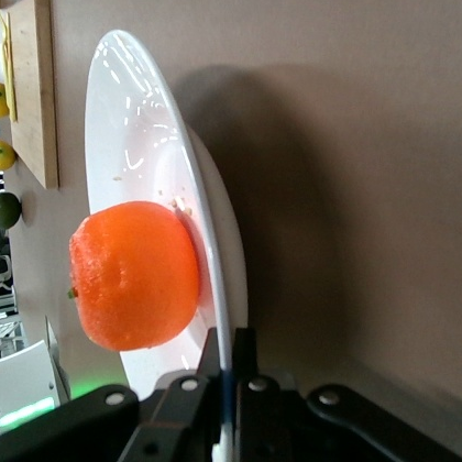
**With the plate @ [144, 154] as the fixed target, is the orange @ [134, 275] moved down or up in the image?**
up

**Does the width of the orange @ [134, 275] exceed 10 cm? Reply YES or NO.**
NO

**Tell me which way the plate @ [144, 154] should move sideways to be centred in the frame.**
right

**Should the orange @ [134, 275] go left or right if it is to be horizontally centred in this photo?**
right

